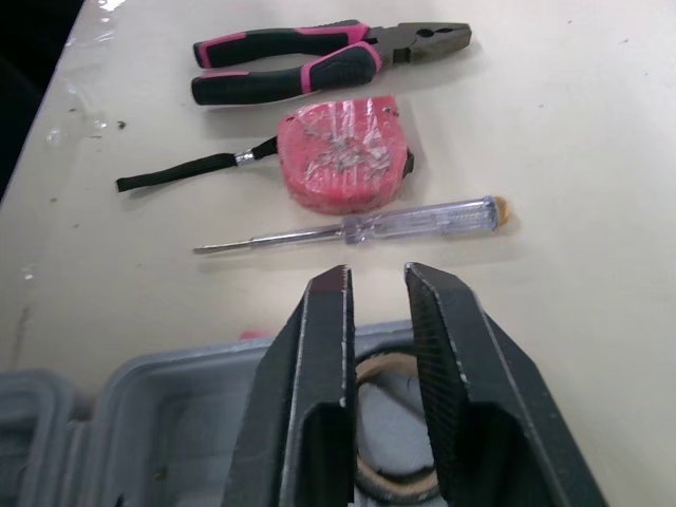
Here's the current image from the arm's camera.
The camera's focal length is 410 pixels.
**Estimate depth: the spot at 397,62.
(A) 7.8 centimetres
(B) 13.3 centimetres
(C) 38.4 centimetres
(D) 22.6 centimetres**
D

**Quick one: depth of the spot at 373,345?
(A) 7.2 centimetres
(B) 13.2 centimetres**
B

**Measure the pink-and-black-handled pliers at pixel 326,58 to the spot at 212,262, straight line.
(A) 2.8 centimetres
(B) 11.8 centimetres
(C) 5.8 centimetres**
B

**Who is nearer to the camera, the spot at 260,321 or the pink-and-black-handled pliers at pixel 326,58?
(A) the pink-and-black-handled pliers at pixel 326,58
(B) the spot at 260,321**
B

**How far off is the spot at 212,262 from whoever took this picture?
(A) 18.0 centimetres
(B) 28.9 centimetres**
A

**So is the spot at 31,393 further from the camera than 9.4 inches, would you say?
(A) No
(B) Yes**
A

